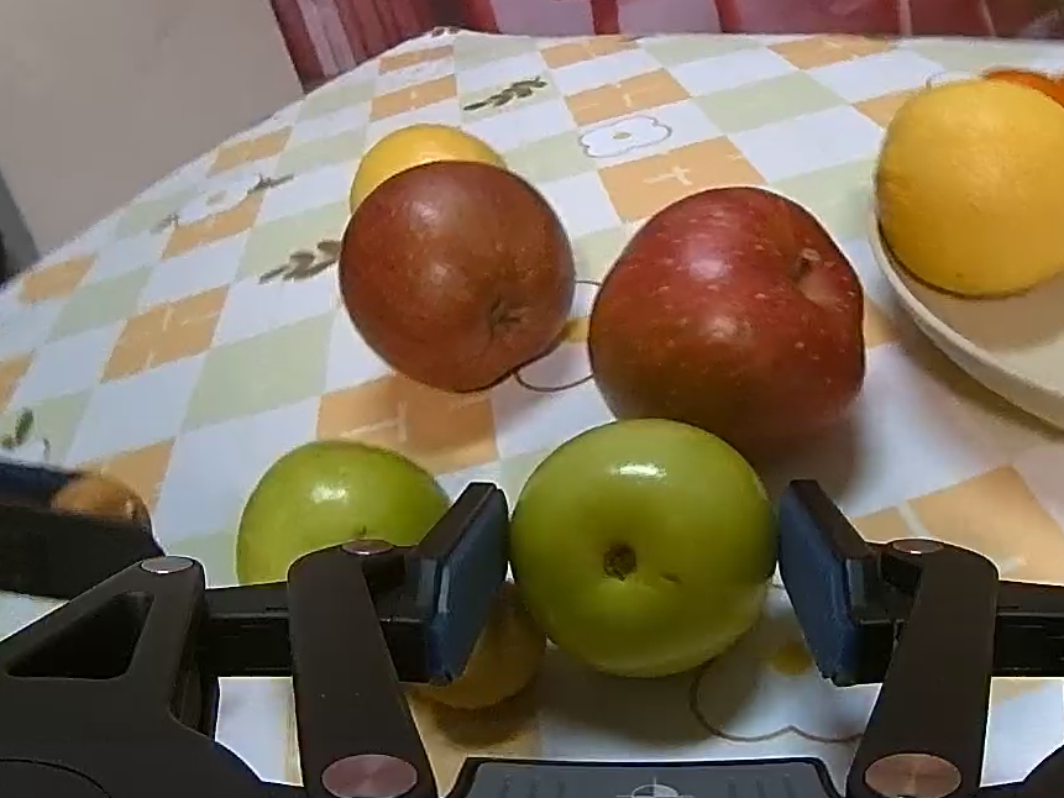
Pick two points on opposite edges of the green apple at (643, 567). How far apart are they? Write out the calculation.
Actual size ~ 4.1 cm
Opposite edges: (643, 420), (643, 676)
Size in the image = 676 - 420 = 256 px
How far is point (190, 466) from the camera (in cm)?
26.4
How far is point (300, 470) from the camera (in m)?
0.177
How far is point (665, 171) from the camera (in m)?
0.366
